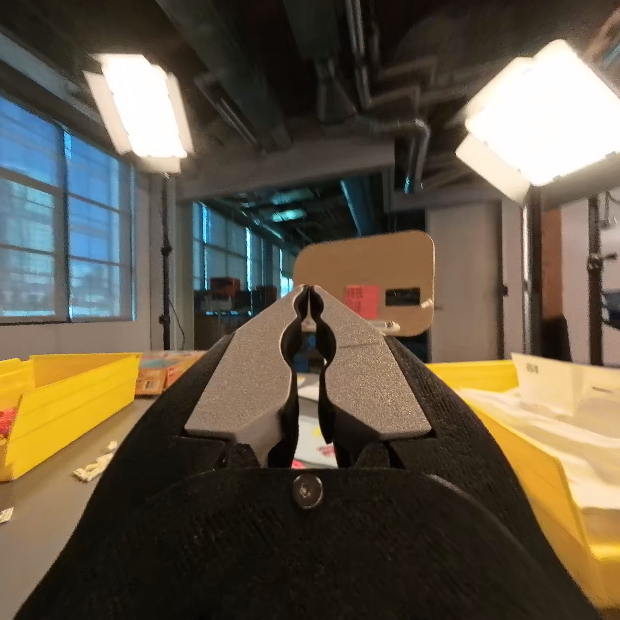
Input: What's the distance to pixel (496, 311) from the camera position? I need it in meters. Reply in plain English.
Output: Estimated at 3.68 meters.
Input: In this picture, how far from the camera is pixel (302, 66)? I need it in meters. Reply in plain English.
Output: I'd say 2.40 meters.
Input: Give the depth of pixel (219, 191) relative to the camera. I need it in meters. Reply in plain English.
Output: Estimated at 3.43 meters.
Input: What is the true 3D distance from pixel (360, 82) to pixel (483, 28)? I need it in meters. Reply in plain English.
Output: Roughly 1.02 meters.
